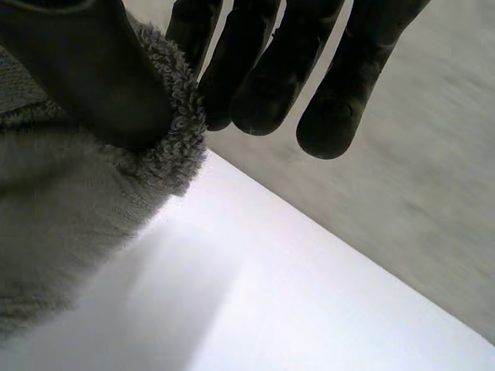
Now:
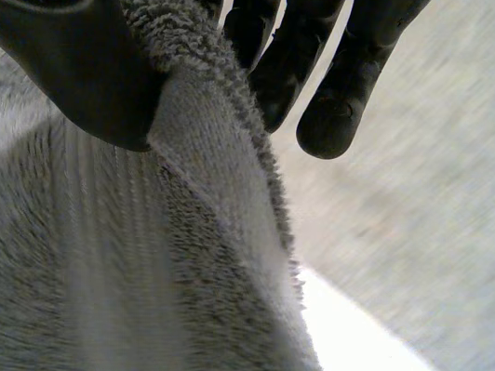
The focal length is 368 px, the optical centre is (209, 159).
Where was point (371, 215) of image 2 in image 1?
[416, 191]
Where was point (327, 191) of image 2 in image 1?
[368, 169]
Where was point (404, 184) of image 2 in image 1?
[450, 158]
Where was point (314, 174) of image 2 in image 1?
[354, 153]
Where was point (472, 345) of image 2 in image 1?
out of view
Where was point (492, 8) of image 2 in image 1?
out of view
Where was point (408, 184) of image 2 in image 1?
[455, 158]
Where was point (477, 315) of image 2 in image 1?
out of view
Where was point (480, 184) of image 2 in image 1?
out of view
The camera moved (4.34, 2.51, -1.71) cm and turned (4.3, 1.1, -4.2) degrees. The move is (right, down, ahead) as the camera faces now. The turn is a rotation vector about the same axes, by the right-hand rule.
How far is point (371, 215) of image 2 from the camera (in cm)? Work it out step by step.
Same point in image 1: (416, 191)
Lens distortion: small
With the camera's turn undone = (416, 191) rotated by (-4.3, -1.1, 4.2) degrees = (405, 233)
Disparity in x = 405 - 371 = 34 px
Pixels from centre = 405 - 209 = 196 px
Depth = (focal length · move right - pixels from centre · move ahead) / disparity = (368 · 4.34 - 196 · (-1.71)) / 34 = (1597.12 - (-335.16)) / 34 = 1932.28 / 34 = 56.8 cm
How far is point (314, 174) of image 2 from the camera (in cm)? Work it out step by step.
Same point in image 1: (354, 153)
Lens distortion: small
With the camera's turn undone = (354, 153) rotated by (-4.3, -1.1, 4.2) degrees = (345, 191)
Disparity in x = 345 - 314 = 31 px
Pixels from centre = 345 - 209 = 136 px
Depth = (focal length · move right - pixels from centre · move ahead) / disparity = (368 · 4.34 - 136 · (-1.71)) / 31 = (1597.12 - (-232.56)) / 31 = 1829.68 / 31 = 59.0 cm
